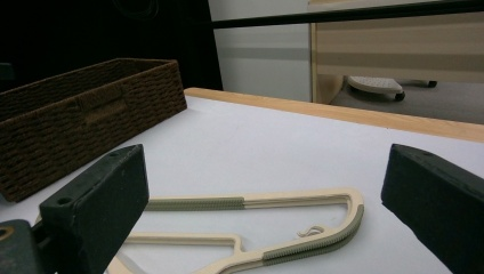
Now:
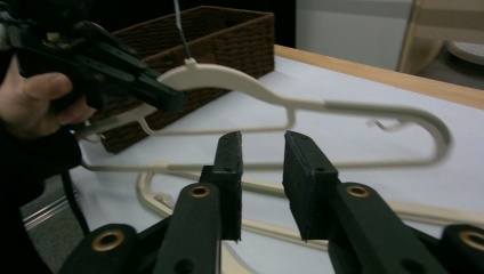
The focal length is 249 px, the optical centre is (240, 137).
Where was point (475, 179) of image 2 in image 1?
[326, 169]
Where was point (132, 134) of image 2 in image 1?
[39, 179]
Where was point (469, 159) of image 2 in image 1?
[324, 155]
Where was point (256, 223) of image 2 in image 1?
[153, 235]
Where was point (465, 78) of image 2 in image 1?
[363, 103]
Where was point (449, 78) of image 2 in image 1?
[352, 104]
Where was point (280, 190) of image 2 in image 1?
[177, 203]
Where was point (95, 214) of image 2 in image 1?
out of view
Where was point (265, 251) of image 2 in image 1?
[159, 257]
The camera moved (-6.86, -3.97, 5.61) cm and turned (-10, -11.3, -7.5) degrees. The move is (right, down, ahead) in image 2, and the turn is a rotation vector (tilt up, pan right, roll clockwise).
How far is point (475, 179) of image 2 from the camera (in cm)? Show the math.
Match in image 1: (326, 169)
Lens distortion: small
Without the rotation = (326, 169) rotated by (10, 11.3, 7.5) degrees = (382, 141)
Disparity in x = 382 - 475 = -93 px
Pixels from centre = 382 - 240 = 142 px
Depth = (focal length * move right - pixels from centre * move ahead) / disparity = (249 * (-6.86) - 142 * 5.61) / (-93) = (-1708.14 - 796.62) / (-93) = -2504.76 / (-93) = 26.9 cm
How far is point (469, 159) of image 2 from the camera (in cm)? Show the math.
Match in image 1: (324, 155)
Lens distortion: small
Without the rotation = (324, 155) rotated by (10, 11.3, 7.5) degrees = (383, 126)
Disparity in x = 383 - 469 = -86 px
Pixels from centre = 383 - 240 = 143 px
Depth = (focal length * move right - pixels from centre * move ahead) / disparity = (249 * (-6.86) - 143 * 5.61) / (-86) = (-1708.14 - 802.23) / (-86) = -2510.37 / (-86) = 29.2 cm
